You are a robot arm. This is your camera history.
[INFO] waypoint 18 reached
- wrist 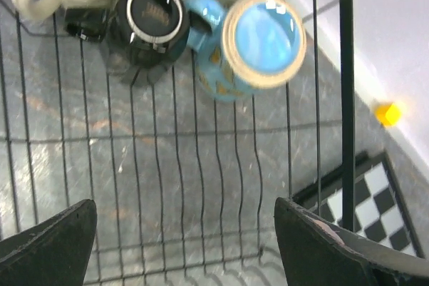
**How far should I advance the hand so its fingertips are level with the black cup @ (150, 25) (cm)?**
17 centimeters

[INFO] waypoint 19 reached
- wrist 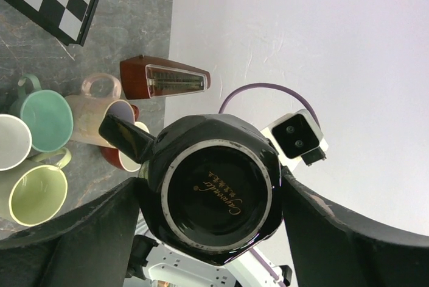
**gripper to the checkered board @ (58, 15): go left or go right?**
left

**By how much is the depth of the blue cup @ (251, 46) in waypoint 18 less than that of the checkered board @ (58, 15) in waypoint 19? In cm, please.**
13 centimeters

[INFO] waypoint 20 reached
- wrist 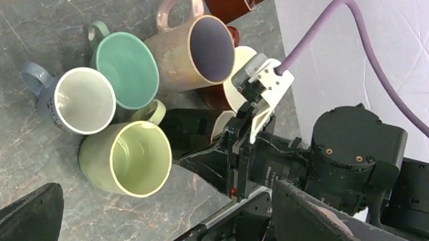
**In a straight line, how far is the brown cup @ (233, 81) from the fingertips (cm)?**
21 centimeters

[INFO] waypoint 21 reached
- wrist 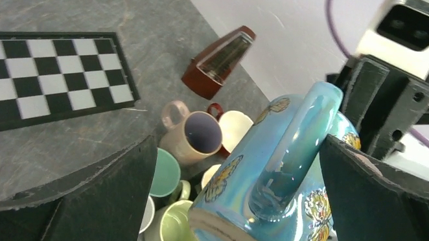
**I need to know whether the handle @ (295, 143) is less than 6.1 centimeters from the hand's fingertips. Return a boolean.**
true

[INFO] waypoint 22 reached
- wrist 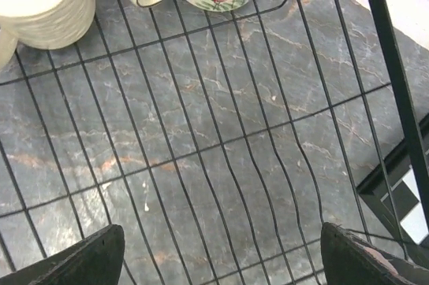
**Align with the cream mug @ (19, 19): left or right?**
left

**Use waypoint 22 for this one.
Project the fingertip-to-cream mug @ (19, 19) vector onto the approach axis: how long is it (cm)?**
17 centimeters

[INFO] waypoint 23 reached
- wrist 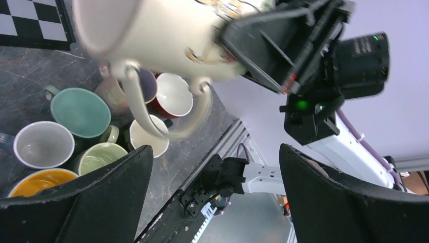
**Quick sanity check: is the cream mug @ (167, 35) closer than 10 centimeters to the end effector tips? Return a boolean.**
true

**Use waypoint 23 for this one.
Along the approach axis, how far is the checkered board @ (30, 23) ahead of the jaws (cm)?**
29 centimeters

